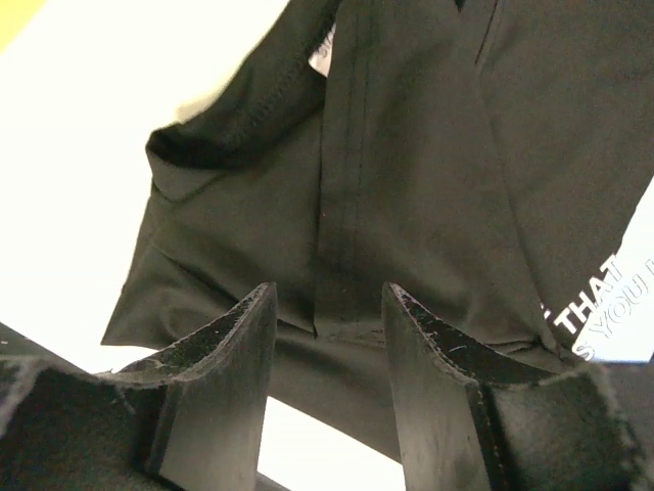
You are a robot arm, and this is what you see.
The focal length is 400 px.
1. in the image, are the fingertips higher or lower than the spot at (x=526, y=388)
higher
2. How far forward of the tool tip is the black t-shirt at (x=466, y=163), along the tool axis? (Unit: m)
0.05 metres
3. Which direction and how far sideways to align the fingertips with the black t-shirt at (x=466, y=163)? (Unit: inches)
2 inches right
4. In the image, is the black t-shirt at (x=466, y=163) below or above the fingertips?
above
